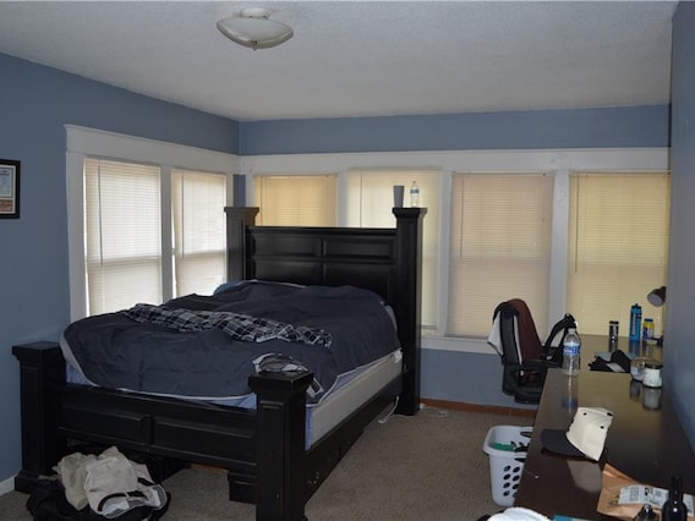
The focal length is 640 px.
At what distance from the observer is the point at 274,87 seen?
409 centimetres

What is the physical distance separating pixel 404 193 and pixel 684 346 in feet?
10.2

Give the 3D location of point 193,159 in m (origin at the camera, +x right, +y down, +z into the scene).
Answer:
(-1.18, -0.78, 4.90)

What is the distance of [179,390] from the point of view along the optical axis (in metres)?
3.15

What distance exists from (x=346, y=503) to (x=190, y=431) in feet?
3.05

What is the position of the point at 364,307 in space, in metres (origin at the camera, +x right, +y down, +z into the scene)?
(0.12, 0.33, 4.46)

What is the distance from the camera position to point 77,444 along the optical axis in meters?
3.68

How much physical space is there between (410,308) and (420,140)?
1.37 m

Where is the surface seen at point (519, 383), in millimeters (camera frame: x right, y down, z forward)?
(1042, 745, 3848)

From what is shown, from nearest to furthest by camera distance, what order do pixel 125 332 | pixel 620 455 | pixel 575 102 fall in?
1. pixel 620 455
2. pixel 125 332
3. pixel 575 102

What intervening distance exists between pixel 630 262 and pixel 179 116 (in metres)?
3.53

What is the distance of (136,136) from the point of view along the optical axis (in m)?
4.30

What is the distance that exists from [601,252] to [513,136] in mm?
1095

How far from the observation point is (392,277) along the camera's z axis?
15.8 ft

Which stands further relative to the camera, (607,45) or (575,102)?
(575,102)

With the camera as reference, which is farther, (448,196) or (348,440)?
(448,196)

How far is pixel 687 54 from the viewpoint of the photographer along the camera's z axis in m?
2.24

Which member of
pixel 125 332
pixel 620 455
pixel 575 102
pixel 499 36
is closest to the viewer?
pixel 620 455

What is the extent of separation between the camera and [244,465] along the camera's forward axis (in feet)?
9.94

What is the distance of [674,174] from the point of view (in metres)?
2.49

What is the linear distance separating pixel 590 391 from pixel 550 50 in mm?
1659

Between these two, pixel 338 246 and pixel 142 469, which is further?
pixel 338 246

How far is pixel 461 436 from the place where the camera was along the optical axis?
4438 mm
